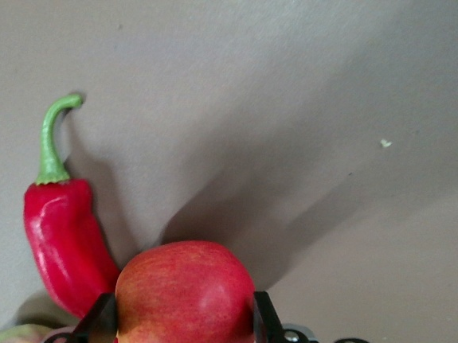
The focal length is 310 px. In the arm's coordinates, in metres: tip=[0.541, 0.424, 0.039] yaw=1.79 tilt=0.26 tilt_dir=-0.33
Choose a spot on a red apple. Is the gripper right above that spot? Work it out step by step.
Red apple: at (185, 308)
Where the gripper would land: (184, 304)
Gap right in the image ≈ 0.005 m
Gap up in the image ≈ 0.016 m
Image right, in the arm's axes = (cos(yaw), sin(yaw)) = (cos(1.79), sin(1.79)) = (-0.217, 0.976)
Image up, in the arm's axes = (-sin(yaw), cos(yaw)) = (-0.976, -0.217)
Move = gap right × image right + gap up × image up = 0.005 × (-0.217, 0.976) + 0.016 × (-0.976, -0.217) = (-0.017, 0.001) m
Target = tip + move = (0.541, 0.424) + (-0.017, 0.001) = (0.524, 0.425) m
Distance to move = √((-0.017)² + 0.001²) = 0.017 m
Lined up (within 0.02 m)? 0.017 < 0.02, so yes
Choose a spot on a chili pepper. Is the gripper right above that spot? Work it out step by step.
Chili pepper: at (64, 239)
Where the gripper would land: (184, 304)
Gap right in the image ≈ -0.064 m
Gap up in the image ≈ 0.034 m
Image right, in the arm's axes = (cos(yaw), sin(yaw)) = (cos(1.79), sin(1.79)) = (-0.217, 0.976)
Image up, in the arm's axes = (-sin(yaw), cos(yaw)) = (-0.976, -0.217)
Move = gap right × image right + gap up × image up = -0.064 × (-0.217, 0.976) + 0.034 × (-0.976, -0.217) = (-0.019, -0.070) m
Target = tip + move = (0.541, 0.424) + (-0.019, -0.070) = (0.522, 0.354) m
Distance to move = √((-0.019)² + (-0.070)²) = 0.073 m
Lined up (within 0.02 m)? 0.073 ≥ 0.02, so no
